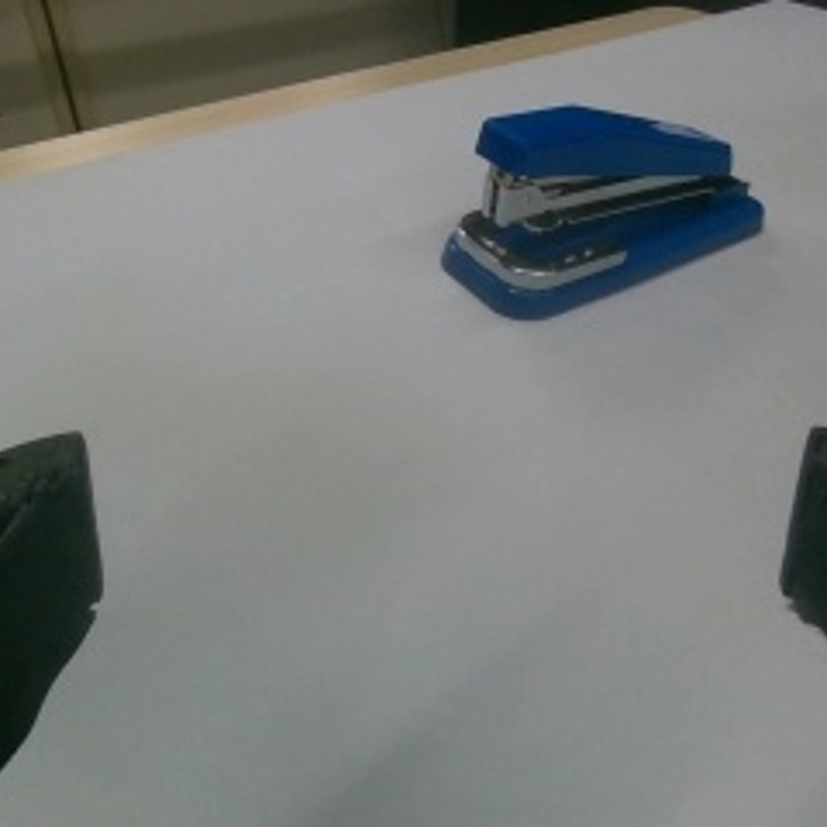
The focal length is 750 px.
Input: Tell me the distance from the viewpoint to the blue stapler. Round it. Tell me briefly.
Output: The range from the camera to the blue stapler is 11 inches.
Input: Give me a length estimate for the blue stapler. Round it. Tell me briefly.
Output: In real life, the blue stapler is about 4 inches long.
Input: To grasp the blue stapler, what opening width is needed? Round it. Tell me briefly.
Output: The span of the blue stapler from edge to edge is 3 inches.
